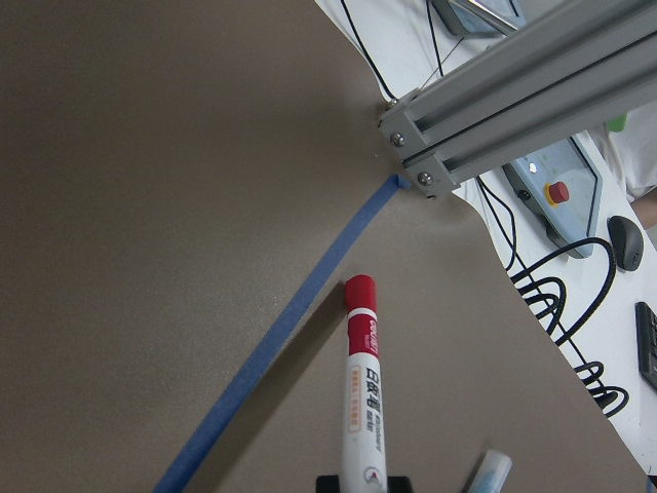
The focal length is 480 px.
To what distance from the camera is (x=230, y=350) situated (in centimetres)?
20.8

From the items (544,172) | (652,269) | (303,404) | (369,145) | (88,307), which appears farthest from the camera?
(652,269)

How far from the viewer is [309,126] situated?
0.277 meters

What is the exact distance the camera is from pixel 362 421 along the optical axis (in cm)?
16.3

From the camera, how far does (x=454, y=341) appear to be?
0.313 meters

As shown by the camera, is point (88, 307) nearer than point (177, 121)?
Yes

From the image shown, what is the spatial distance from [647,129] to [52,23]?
4.507 ft

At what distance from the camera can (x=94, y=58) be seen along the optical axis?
203 mm

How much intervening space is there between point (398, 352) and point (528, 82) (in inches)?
6.46

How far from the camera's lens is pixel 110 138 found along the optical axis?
0.198 m

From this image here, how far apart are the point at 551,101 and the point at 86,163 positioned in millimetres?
230

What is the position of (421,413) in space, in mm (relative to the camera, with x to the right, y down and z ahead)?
(54, 95, 275)

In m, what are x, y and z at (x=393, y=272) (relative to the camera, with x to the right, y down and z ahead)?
(0.040, 0.015, 0.292)

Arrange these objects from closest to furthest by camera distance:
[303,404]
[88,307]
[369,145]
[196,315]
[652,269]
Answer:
[88,307]
[196,315]
[303,404]
[369,145]
[652,269]

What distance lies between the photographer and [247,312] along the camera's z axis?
21.9cm

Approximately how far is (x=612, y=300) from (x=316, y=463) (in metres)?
0.749

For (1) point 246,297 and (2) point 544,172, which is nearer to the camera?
(1) point 246,297

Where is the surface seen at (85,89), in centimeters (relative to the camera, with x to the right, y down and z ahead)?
(-10.1, -6.6, 19.7)

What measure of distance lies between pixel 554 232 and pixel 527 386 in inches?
15.56

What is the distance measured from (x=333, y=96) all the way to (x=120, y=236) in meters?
0.165

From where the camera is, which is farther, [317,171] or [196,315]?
[317,171]

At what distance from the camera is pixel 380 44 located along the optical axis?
21.66 inches

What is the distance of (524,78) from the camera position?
0.254m
